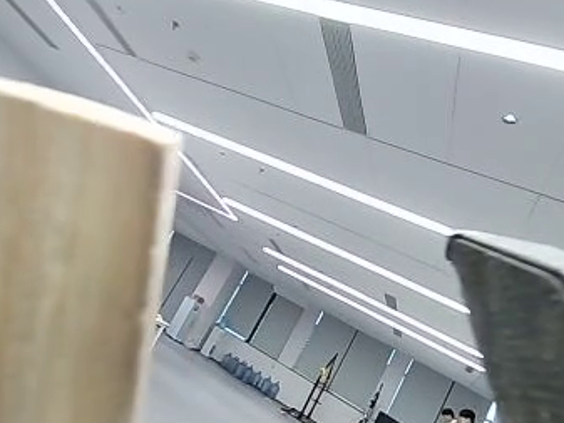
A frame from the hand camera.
From the camera, how far is the spot at (534, 356)? I need it in meters. Leave out the unit.

0.074

What's the depth of the spot at (511, 355) in this frame? I need it in meters. Leave out the unit.

0.080

If I'm looking through this camera, how far away is the spot at (501, 397)? I need it in meters. Leave out the unit.

0.084

Tell me the distance from the camera to the spot at (531, 273). I need it in meters. Leave out the unit.

0.072

Does the gap between the lens and the spot at (74, 395) exceed 0.13 m?

no

What is the distance between the camera and the spot at (32, 375)? I need it in meters. Leave out the unit.

0.064

Estimate the true distance between the spot at (531, 273) and the spot at (501, 397). I need it in meters. Leave out the unit.

0.025

